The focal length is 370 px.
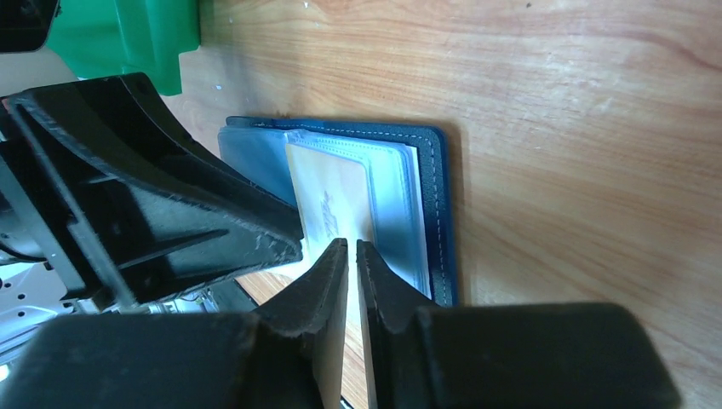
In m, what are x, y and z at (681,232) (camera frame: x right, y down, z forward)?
(0.067, 0.006, 0.075)

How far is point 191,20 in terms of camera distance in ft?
0.668

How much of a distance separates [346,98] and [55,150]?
11.3 cm

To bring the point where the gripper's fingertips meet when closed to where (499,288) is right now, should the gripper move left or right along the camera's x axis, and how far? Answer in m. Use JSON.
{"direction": "right", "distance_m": 0.052}

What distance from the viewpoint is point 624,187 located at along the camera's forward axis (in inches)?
3.14

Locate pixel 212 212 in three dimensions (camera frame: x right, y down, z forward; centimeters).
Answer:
(-6.3, 0.4, 15.9)

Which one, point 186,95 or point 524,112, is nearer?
point 524,112

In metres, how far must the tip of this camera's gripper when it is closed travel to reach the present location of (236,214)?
0.050

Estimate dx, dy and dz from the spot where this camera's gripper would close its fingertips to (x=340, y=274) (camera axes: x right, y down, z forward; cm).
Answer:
(0.1, 0.4, -3.9)

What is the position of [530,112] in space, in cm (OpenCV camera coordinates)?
(4.2, -2.2, 8.9)

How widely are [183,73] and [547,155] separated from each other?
0.268 metres

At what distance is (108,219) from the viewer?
155mm

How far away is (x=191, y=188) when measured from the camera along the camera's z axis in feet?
0.524

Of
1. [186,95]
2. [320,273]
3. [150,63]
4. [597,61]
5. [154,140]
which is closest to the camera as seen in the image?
[597,61]

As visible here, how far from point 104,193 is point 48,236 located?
0.091ft

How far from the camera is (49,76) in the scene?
0.178 meters

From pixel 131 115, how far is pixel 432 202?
0.149 meters

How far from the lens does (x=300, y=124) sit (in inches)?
6.63

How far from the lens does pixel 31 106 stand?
5.05 inches

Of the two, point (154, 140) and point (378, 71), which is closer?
point (378, 71)

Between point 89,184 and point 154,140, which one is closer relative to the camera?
point 89,184

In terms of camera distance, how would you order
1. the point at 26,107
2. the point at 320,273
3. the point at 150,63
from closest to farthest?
the point at 320,273, the point at 26,107, the point at 150,63

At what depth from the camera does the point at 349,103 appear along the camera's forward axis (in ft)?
0.458

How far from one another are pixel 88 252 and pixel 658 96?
0.198m

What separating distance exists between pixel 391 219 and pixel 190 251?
0.099 meters

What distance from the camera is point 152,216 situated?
0.527ft

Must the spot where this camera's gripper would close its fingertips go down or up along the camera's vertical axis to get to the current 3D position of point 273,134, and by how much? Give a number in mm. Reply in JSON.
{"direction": "up", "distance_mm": 51}
